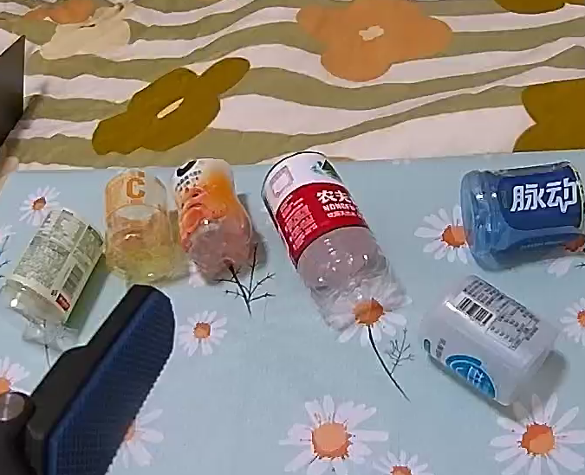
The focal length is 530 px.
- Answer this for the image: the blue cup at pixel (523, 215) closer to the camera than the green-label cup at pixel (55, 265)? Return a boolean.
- true
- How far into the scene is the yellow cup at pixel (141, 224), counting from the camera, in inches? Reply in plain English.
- The yellow cup at pixel (141, 224) lies at roughly 16.6 inches from the camera.
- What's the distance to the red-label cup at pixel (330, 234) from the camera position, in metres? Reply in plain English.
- From the lens, the red-label cup at pixel (330, 234) is about 0.372 metres away.
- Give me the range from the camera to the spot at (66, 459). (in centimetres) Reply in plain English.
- The estimated depth of the spot at (66, 459) from the camera is 7.7 centimetres.
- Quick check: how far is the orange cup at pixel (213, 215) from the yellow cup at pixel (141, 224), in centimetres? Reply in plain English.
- In the real scene, the orange cup at pixel (213, 215) and the yellow cup at pixel (141, 224) are separated by 6.5 centimetres, point to point.
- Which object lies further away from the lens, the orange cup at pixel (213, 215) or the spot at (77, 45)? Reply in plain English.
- Between the orange cup at pixel (213, 215) and the spot at (77, 45), the object deeper in the scene is the spot at (77, 45).
